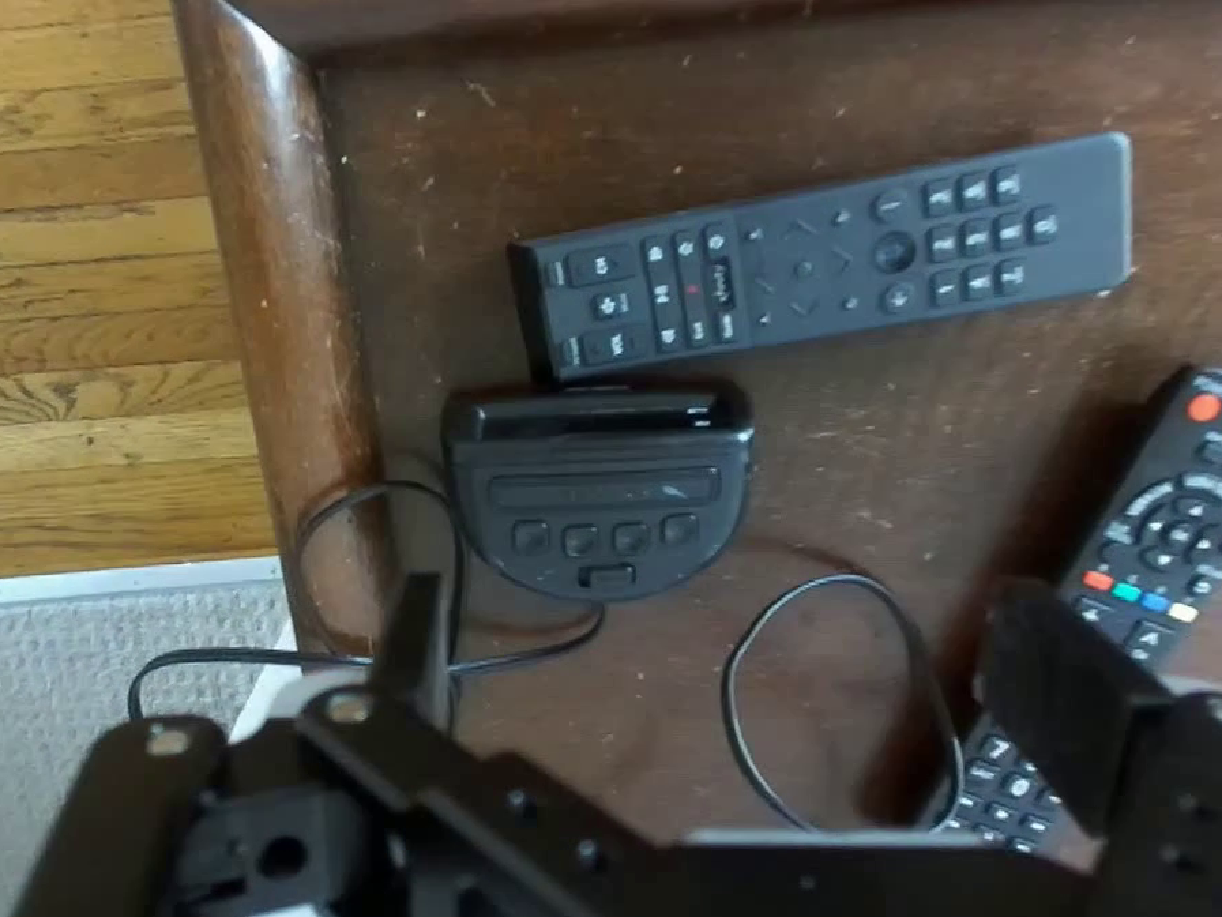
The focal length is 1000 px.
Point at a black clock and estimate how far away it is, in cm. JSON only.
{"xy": [601, 506], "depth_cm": 30.7}
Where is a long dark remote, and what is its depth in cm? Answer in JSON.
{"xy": [828, 252], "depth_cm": 29.8}
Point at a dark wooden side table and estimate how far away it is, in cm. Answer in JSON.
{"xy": [869, 450], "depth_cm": 34.3}
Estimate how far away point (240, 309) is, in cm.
30.2
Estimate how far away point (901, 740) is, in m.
0.385
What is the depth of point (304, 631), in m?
0.335
